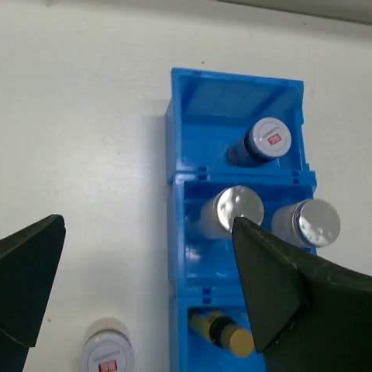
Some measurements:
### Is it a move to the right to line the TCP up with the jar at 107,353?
no

